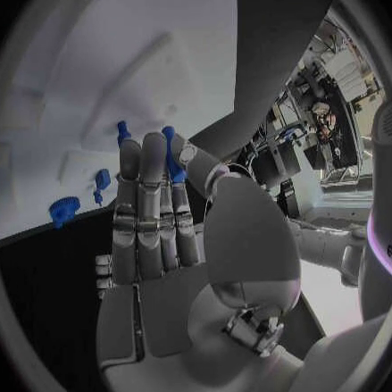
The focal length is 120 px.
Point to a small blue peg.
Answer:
(170, 154)

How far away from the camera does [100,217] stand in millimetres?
631

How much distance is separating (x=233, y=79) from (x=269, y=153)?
123.7 cm

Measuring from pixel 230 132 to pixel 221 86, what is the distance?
0.20 meters

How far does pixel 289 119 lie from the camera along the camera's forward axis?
1.98m

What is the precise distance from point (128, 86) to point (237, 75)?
0.403ft

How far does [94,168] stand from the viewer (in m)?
0.12

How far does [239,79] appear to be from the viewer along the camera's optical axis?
12.1 centimetres

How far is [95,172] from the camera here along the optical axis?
0.13 metres

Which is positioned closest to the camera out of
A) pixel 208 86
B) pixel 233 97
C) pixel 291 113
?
pixel 208 86

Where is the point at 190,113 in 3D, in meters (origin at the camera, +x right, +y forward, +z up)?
(-0.007, 0.141, 0.085)

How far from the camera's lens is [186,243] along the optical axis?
0.11 m

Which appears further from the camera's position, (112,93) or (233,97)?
(233,97)

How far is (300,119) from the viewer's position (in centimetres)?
73.1

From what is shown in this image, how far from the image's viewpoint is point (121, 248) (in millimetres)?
71

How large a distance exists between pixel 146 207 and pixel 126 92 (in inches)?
2.84

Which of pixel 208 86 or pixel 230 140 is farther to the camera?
pixel 230 140

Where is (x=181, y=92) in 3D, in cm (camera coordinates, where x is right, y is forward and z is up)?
(-1.4, 10.0, 8.1)
